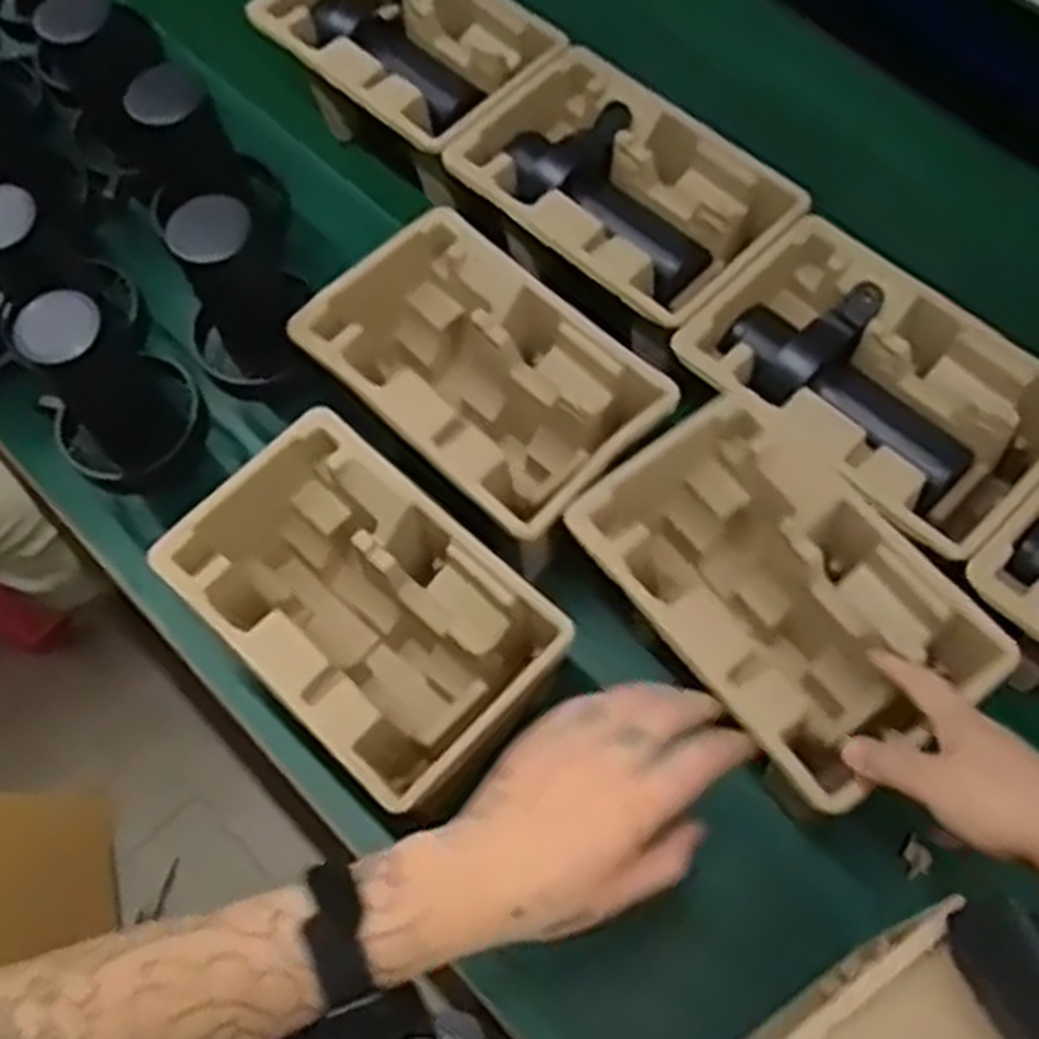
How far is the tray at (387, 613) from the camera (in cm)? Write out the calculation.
Edges: (236, 473), (503, 740)
True size ≈ 24.0 cm
Size in pixels = √((503 − 236)² + (740 − 473)²) = 378 px
Focal length ≈ 1070 px
Distance = focal length × true size ÷ size in pixels = 1070 × 24.0 ÷ 378 = 67.9 cm
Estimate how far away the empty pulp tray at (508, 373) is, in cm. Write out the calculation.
Edges: (365, 256), (605, 470)
True size ≈ 21.9 cm
Size in pixels = √((605 − 365)² + (470 − 256)²) = 322 px
Distance = focal length × true size ÷ size in pixels = 1070 × 21.9 ÷ 322 = 72.8 cm
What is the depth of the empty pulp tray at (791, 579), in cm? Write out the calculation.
Edges: (660, 437), (924, 741)
True size ≈ 24.4 cm
Size in pixels = √((924 − 660)² + (741 − 437)²) = 403 px
Distance = focal length × true size ÷ size in pixels = 1070 × 24.4 ÷ 403 = 64.8 cm
